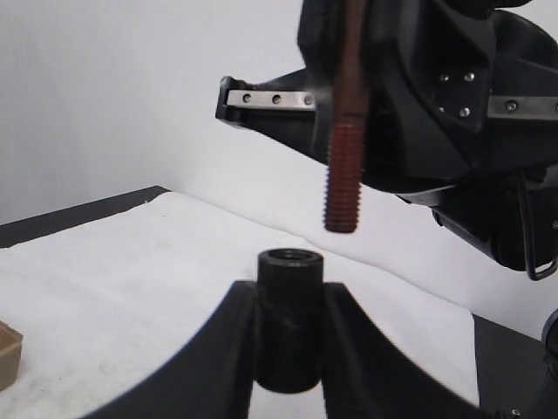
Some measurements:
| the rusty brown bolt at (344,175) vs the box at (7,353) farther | the box |
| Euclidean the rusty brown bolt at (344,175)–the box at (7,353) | 35.7 cm |
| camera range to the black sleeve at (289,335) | 10.4 cm |
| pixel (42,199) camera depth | 104.1 cm |
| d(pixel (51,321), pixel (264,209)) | 43.4 cm |
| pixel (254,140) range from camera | 77.9 cm |
